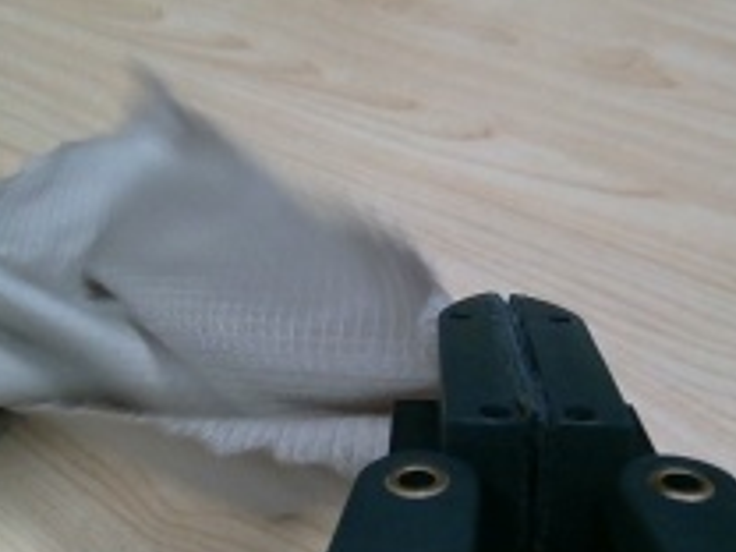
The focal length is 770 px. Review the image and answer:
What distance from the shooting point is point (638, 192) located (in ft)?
0.83

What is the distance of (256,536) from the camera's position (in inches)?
7.36

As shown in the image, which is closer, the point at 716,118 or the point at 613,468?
the point at 613,468

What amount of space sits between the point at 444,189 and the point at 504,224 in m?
0.03

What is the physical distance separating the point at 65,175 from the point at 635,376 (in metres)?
0.19

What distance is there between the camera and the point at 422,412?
91 mm

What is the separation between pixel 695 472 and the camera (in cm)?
7.0

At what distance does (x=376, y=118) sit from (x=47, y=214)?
11.8cm

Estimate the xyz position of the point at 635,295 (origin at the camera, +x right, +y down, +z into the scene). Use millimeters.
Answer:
(80, 6, 224)

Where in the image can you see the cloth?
(132, 299)

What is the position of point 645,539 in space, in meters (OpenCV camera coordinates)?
(0.024, 0.022, 0.062)

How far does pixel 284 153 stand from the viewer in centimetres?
28.5

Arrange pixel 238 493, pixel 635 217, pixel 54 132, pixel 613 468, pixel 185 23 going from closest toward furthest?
pixel 613 468
pixel 238 493
pixel 635 217
pixel 54 132
pixel 185 23

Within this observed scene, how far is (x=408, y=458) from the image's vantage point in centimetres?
7.3

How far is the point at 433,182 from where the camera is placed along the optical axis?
0.876 feet

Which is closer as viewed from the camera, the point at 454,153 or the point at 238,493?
the point at 238,493

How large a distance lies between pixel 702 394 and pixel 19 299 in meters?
0.17

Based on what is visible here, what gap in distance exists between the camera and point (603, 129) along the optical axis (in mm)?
278
